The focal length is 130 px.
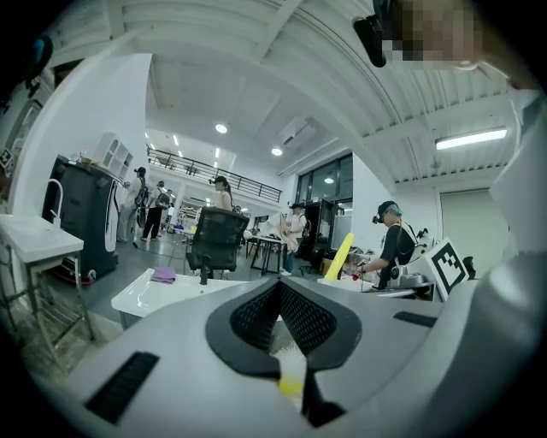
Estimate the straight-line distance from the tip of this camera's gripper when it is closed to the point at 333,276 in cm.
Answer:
8.7

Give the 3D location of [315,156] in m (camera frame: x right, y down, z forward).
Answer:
(1.908, -2.819, 5.543)

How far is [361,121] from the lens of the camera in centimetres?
142.7

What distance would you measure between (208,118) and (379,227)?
7.49 meters

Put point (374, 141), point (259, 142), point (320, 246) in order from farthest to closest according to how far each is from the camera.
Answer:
point (259, 142) > point (320, 246) > point (374, 141)

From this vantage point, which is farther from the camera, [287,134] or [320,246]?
[287,134]

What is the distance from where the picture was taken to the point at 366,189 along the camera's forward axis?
3.37 m

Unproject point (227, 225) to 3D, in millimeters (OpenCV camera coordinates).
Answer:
(-452, 84, 1200)

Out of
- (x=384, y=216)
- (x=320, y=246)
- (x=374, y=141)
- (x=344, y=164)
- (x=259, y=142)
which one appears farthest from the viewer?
(x=259, y=142)

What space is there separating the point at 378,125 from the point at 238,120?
5.44 meters

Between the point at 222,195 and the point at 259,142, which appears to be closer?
the point at 222,195

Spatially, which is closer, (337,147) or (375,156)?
(375,156)

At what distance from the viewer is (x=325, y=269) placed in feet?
10.85

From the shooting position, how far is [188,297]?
50.2 centimetres

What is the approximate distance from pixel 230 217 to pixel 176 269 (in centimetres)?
145.9

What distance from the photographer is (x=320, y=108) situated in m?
1.22

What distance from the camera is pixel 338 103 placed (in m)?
1.25

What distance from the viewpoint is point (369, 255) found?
251.2 cm

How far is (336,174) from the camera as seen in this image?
4.98 metres

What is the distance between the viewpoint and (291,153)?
252.67 inches

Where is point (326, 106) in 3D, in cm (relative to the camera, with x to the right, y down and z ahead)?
(63.7, -134.7, 123.1)

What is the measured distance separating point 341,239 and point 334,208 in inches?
49.85

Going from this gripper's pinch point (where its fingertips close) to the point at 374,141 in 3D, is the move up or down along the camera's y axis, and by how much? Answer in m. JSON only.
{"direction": "up", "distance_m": 1.271}

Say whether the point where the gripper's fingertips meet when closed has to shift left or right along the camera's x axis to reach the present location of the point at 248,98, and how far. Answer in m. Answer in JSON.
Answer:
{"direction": "left", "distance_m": 0.999}

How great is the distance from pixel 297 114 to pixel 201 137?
180.13 inches

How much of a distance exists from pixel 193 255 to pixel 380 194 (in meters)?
4.25

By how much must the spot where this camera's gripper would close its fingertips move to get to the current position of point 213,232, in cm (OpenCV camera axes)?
(-59.1, 9.5, 104.3)
